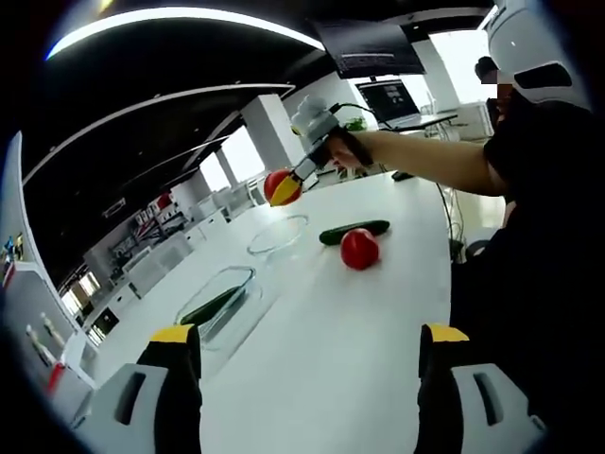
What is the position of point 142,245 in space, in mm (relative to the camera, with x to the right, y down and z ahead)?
(-6415, 575, 5670)

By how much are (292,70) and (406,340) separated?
4.535 meters

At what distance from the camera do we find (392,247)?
34.0 centimetres

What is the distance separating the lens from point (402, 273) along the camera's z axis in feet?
0.907

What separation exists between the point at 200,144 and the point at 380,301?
6.117 m

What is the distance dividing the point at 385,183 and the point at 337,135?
0.402 m

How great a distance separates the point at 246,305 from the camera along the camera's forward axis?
0.374 meters

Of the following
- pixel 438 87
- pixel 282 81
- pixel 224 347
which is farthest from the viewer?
pixel 282 81

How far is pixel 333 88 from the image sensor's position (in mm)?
3752

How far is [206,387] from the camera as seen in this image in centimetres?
20.8

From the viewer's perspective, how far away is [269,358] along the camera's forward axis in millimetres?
236

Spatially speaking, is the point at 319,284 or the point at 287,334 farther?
the point at 319,284

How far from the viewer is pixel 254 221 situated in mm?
953

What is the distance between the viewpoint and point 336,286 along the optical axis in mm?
321

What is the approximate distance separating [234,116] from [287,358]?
213.85 inches

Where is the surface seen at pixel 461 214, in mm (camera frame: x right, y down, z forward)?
(1381, -147, 1425)

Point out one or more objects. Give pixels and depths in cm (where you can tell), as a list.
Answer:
- long glass dish (219,304)
- white table (359,331): 22.4 cm
- round glass bowl (278,234)
- red tomato (271,180): 33.7 cm
- loose cucumber (334,236): 42.8 cm

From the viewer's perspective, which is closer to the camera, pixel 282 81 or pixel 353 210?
pixel 353 210
